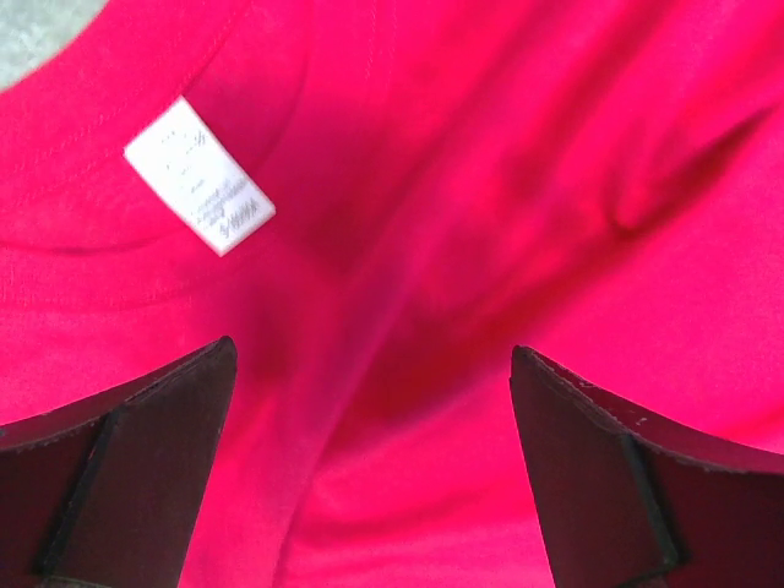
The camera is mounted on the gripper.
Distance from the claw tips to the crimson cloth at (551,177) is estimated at 9.1cm.
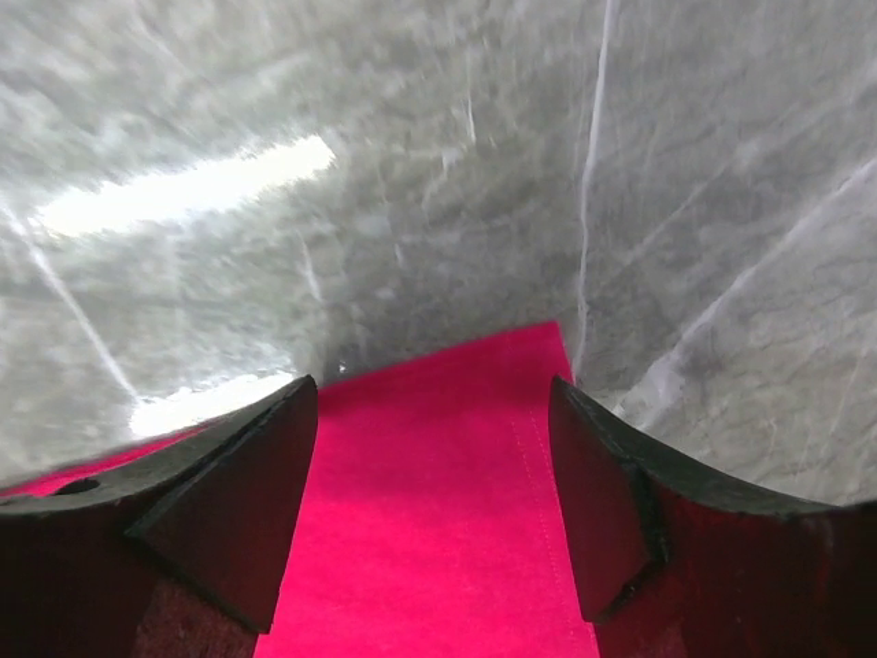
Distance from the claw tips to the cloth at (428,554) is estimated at 6.7cm.
